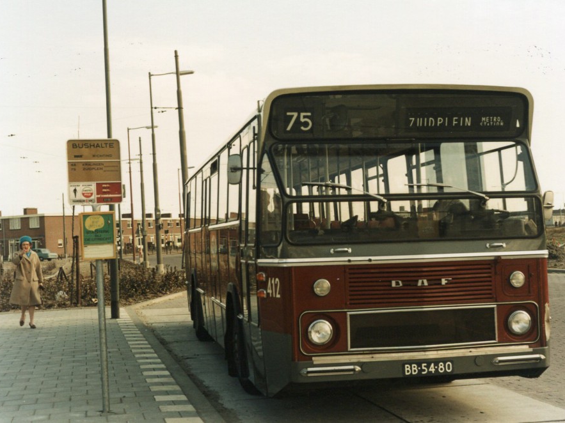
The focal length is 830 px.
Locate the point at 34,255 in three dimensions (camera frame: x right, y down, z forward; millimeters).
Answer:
(-5158, 913, 17426)

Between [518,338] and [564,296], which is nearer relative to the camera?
[518,338]

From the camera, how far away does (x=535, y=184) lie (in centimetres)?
751

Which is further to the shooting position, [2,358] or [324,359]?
[2,358]

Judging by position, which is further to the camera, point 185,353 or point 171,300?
point 171,300

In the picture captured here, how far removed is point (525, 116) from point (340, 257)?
2259 mm

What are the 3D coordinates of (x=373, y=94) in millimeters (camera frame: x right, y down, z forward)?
(815, -1053, 7438)

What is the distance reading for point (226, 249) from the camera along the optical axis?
10.1 m

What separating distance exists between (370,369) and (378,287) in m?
0.69

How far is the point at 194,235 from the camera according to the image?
1458 cm

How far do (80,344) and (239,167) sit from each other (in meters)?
7.53

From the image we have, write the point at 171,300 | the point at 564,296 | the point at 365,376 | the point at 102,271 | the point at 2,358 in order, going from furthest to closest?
the point at 171,300, the point at 564,296, the point at 2,358, the point at 102,271, the point at 365,376

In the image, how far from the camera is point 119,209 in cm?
2820

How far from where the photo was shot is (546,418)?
24.3ft

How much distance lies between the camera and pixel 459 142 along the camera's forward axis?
7.50m

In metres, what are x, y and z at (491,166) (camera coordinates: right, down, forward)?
(1.88, -0.41, 7.44)

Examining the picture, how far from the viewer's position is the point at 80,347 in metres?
13.8

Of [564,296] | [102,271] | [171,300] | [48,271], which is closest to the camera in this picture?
[102,271]

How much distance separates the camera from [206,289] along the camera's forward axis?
1308 cm

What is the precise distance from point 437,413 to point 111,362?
563cm

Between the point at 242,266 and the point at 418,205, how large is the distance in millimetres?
2251

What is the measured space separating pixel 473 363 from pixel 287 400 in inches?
98.4

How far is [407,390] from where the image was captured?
911 centimetres
